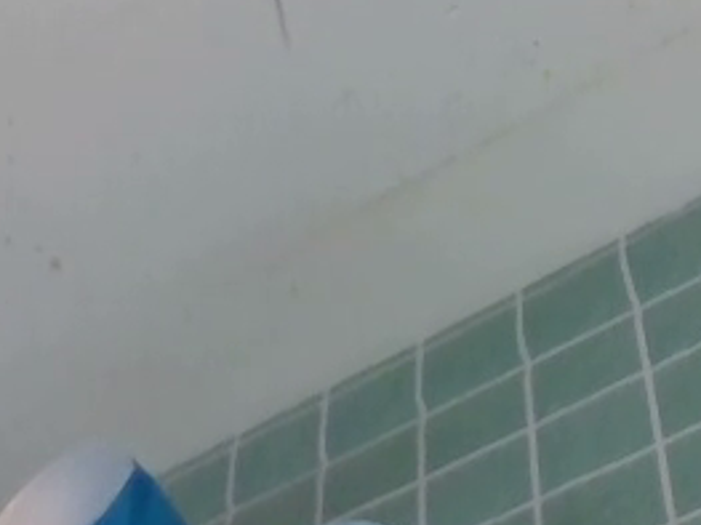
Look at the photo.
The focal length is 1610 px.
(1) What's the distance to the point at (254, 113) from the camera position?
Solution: 569 millimeters.
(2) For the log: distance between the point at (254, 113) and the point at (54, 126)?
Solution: 71 millimeters.
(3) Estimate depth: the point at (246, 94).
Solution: 565 millimeters.
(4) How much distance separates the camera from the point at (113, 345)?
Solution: 628 millimeters.
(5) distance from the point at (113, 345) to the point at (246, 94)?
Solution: 124 millimeters.
